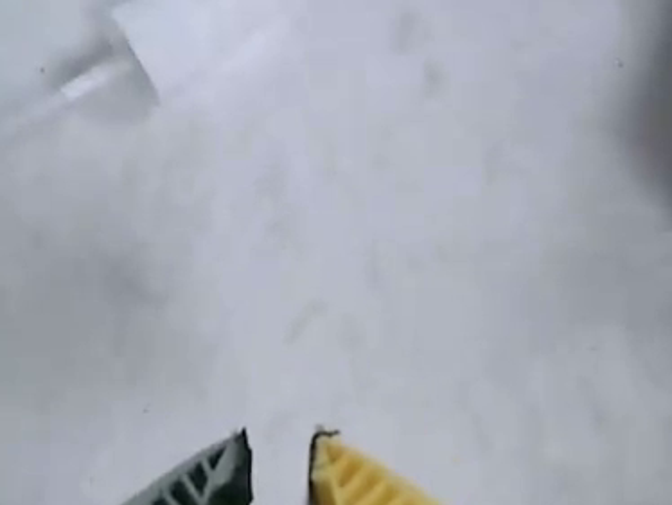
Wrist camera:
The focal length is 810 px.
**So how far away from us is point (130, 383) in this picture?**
19.4 cm

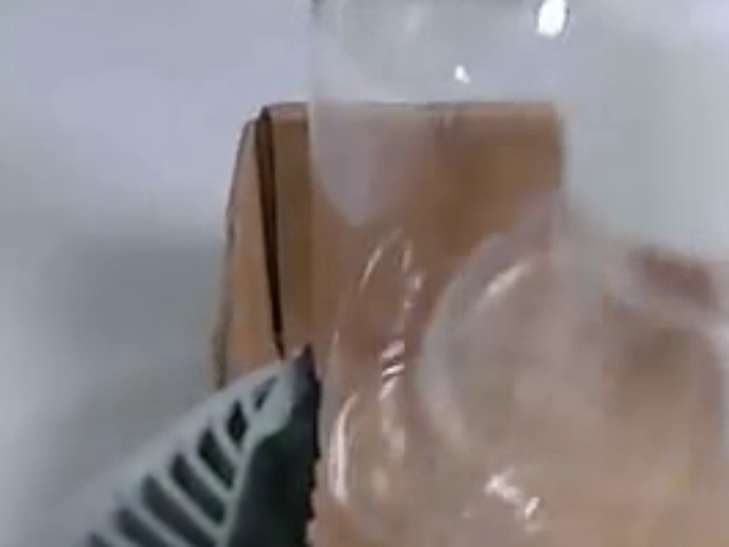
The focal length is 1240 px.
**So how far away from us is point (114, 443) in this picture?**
22.9 cm

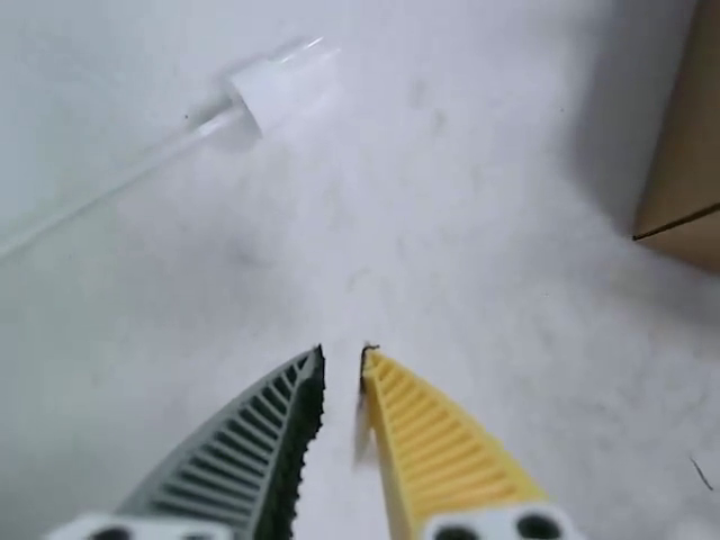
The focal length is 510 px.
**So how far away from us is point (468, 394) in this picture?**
19.2 cm

